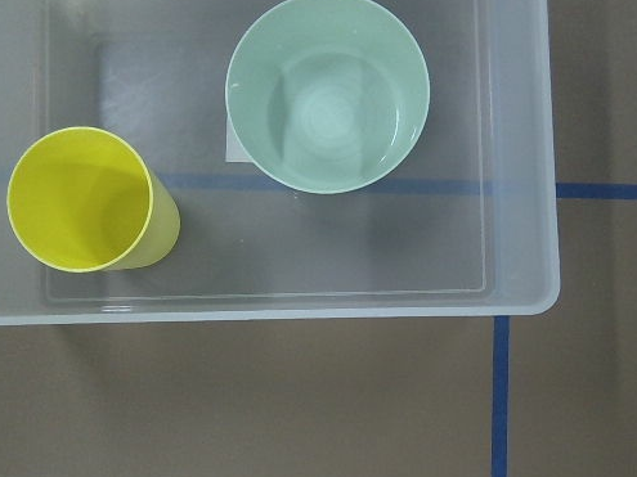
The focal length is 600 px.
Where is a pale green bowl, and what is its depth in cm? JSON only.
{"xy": [327, 91], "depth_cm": 39.3}
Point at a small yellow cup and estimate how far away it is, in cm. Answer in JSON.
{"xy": [80, 198], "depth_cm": 36.1}
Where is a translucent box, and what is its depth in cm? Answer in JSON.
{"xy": [525, 250], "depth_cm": 32.8}
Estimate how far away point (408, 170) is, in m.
0.391
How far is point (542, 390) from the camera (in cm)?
38.4
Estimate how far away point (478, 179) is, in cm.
39.0
